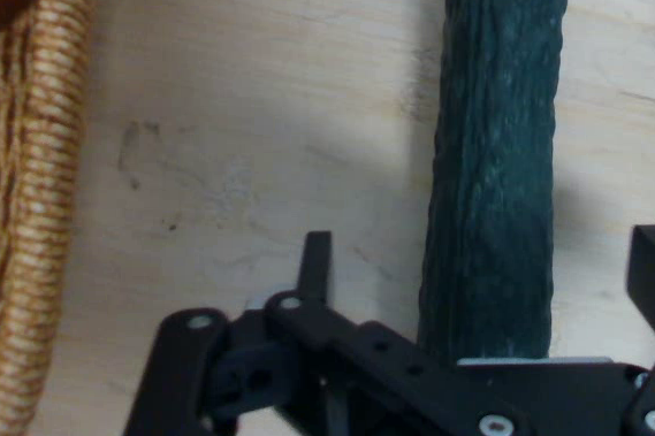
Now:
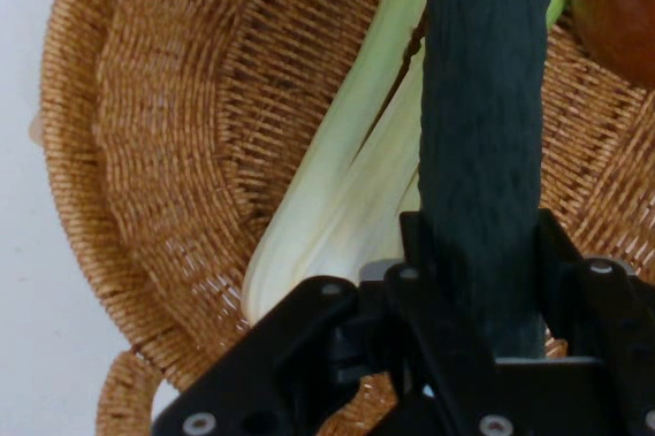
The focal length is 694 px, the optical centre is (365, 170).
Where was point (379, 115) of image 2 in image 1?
out of view
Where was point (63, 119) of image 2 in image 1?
out of view
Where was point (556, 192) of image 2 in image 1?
out of view
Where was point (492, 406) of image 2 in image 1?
on the gripper
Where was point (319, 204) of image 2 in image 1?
out of view
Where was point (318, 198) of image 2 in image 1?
out of view
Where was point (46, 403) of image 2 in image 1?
out of view
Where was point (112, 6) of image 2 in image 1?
out of view
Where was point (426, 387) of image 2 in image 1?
on the gripper
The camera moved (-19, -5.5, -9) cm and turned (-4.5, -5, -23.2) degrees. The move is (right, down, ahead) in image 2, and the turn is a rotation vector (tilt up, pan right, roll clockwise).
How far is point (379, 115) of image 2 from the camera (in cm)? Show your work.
In image 1: out of view, so can't triangulate
Depth: about 27.9 cm
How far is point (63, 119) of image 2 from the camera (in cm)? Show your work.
In image 1: out of view, so can't triangulate
Depth: about 26.3 cm
